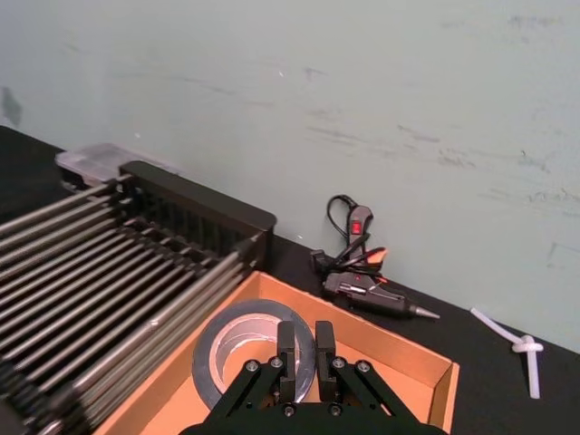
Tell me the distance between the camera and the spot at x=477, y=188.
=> 333 millimeters.
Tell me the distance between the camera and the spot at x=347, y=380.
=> 144 millimeters.
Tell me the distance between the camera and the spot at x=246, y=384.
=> 142 millimeters.
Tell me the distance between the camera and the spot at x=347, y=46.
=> 337 millimeters.
